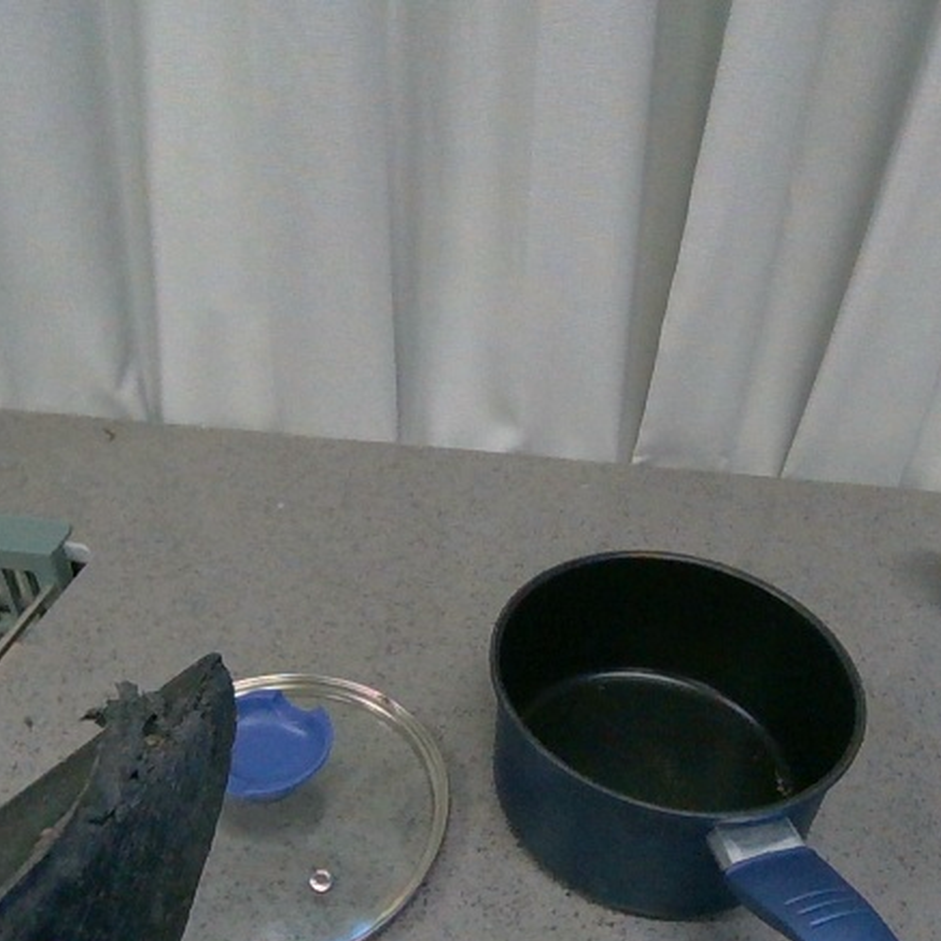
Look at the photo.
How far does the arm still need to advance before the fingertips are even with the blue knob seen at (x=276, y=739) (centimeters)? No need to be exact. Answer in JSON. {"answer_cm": 21}
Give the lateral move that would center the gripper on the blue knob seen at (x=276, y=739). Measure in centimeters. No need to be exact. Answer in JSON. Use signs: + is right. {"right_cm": -11}
